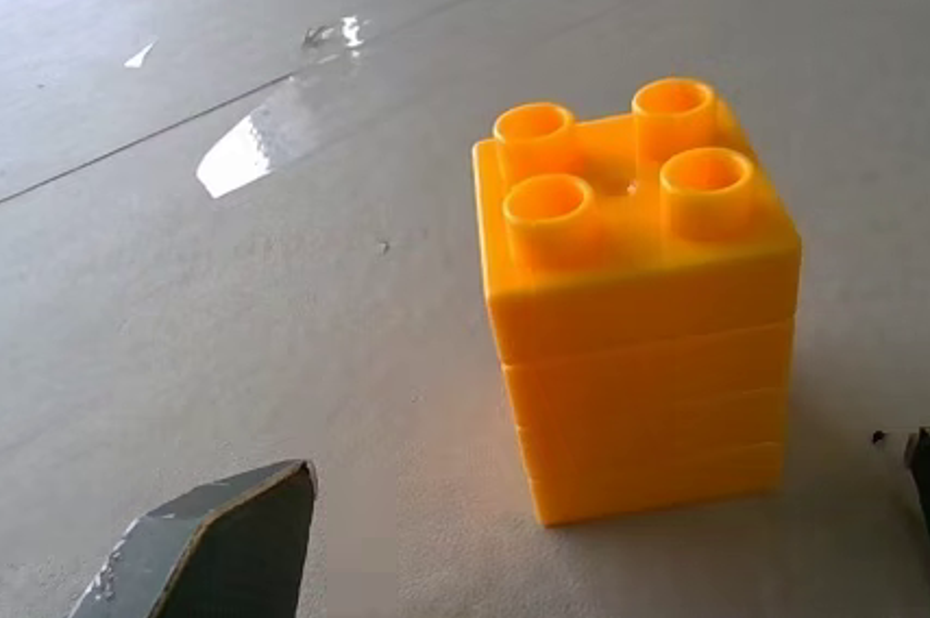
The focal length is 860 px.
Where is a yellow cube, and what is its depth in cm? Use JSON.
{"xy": [641, 303], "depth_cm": 8.8}
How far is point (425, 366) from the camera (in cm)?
13.7
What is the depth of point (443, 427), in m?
0.127
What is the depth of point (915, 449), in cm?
9.9
